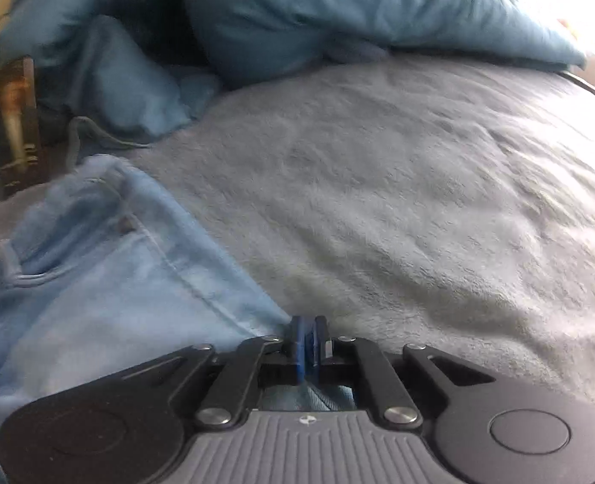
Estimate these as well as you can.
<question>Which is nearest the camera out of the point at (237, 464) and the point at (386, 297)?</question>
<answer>the point at (237, 464)</answer>
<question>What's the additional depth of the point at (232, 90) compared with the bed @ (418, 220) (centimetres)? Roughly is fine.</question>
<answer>14 centimetres</answer>
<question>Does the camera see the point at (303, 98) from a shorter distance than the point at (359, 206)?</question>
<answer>no</answer>
